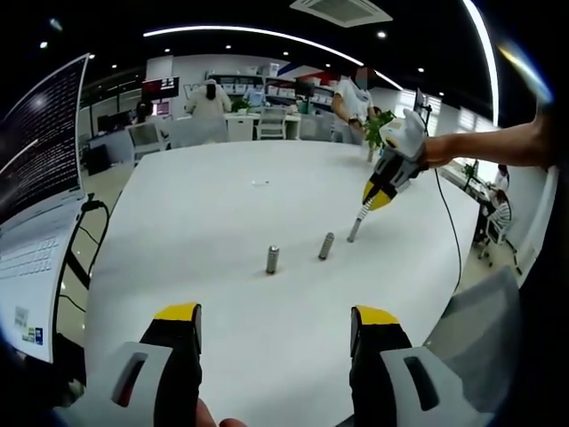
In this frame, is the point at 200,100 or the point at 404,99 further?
the point at 404,99

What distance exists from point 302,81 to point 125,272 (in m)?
4.593

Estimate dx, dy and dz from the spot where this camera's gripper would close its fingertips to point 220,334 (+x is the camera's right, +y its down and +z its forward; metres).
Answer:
(-0.083, 0.090, 0.094)

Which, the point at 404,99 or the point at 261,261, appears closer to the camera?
the point at 261,261

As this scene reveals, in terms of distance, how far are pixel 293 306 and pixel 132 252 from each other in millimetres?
328

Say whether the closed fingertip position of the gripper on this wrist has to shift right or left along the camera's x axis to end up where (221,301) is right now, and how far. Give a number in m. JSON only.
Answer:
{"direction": "left", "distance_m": 0.089}

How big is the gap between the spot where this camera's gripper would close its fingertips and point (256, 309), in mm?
154

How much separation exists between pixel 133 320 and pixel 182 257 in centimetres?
15.0

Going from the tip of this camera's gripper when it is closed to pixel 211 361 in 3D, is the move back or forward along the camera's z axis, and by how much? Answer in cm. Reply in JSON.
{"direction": "forward", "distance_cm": 5.9}

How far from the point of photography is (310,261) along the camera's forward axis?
0.337m

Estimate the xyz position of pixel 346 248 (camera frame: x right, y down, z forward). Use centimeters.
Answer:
(13.9, 5.5, 37.3)

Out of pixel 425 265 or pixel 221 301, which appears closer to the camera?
pixel 221 301

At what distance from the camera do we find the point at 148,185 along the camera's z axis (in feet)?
1.700

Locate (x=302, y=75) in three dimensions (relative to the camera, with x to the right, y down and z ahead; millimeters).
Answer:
(735, -4683, 4612)

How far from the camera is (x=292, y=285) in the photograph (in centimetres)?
29.1

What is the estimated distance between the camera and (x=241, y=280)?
28.7 centimetres

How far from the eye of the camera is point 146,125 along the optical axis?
1.519 m

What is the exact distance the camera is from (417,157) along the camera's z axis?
24.6 centimetres

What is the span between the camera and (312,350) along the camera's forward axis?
0.665ft

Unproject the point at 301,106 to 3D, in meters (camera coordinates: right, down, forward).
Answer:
(0.508, -2.656, 3.702)

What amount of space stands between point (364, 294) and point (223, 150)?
0.874 meters

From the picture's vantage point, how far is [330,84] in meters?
4.813

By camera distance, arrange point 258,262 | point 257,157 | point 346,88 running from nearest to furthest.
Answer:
point 258,262, point 257,157, point 346,88

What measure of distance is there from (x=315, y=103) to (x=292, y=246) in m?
5.821

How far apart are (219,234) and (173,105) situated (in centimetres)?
326.1

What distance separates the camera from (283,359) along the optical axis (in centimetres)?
19.1

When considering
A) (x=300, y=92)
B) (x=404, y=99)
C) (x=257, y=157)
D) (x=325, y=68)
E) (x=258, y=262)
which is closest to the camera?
(x=258, y=262)
